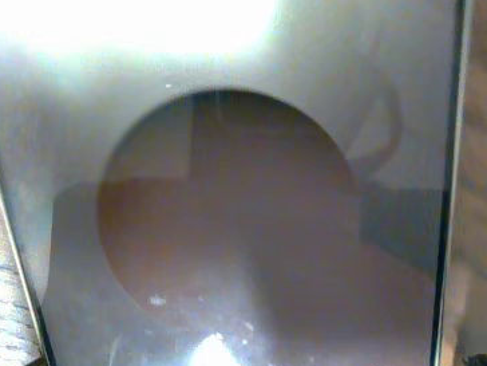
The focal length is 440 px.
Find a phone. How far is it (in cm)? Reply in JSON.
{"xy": [220, 124], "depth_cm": 7.7}
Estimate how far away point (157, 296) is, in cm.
8.8
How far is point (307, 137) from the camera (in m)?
0.079
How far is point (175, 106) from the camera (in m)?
0.076
